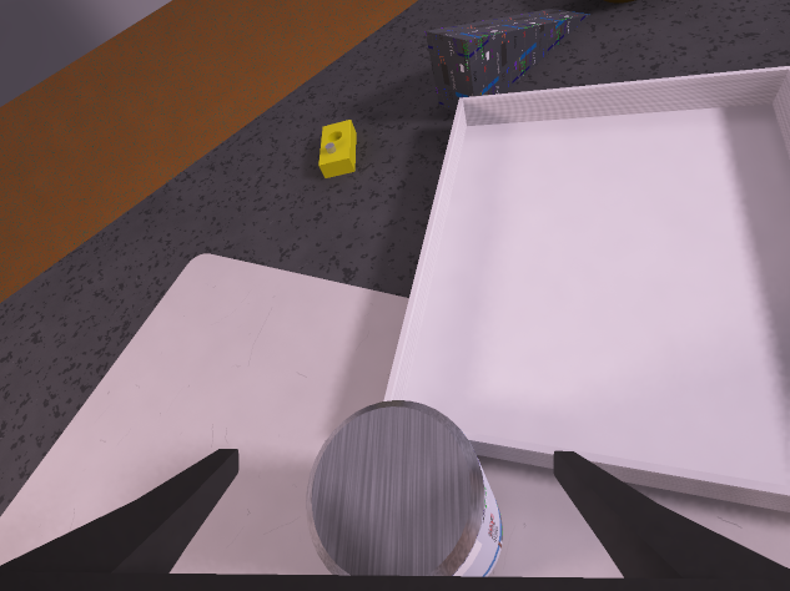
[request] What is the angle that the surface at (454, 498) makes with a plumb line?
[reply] 90°
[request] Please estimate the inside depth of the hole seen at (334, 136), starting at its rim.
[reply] 0.7 cm
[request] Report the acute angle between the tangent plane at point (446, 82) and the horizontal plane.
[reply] 90°
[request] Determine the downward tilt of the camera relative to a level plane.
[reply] 54°
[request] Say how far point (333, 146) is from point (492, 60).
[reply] 17.3 cm
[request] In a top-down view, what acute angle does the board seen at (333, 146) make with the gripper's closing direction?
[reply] 88°
